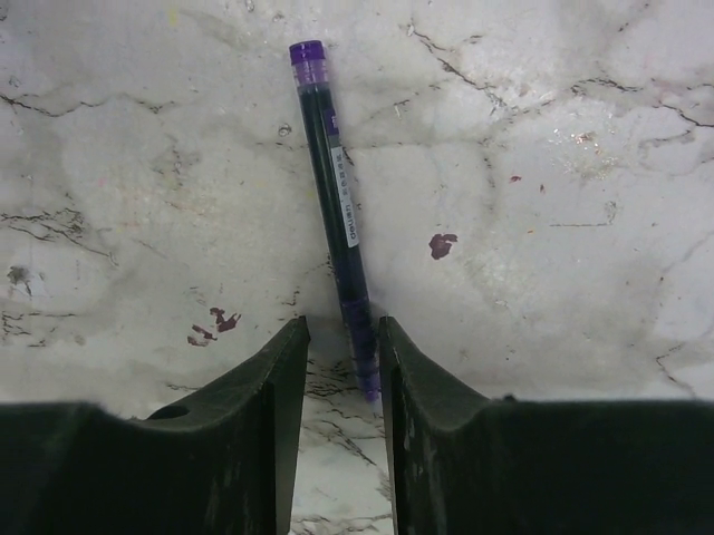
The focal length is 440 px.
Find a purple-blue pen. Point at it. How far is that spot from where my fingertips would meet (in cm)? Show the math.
Where the fingertips would meet: pixel (343, 328), depth ≈ 14.9 cm
Purple-blue pen: pixel (306, 55), depth ≈ 11.9 cm
Ahead = object depth - fingertip depth = 11.9 - 14.9 = -3.0 cm
Right of the fingertips ≈ -0.9 cm
Down from the fingertips ≈ -7.8 cm
Total distance = √(ahead² + right² + down²) = √((-3.0)² + (-0.9)² + (-7.8)²) = 8.4 cm
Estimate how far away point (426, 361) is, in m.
0.10
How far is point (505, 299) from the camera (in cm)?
14.7
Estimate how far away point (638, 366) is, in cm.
15.4
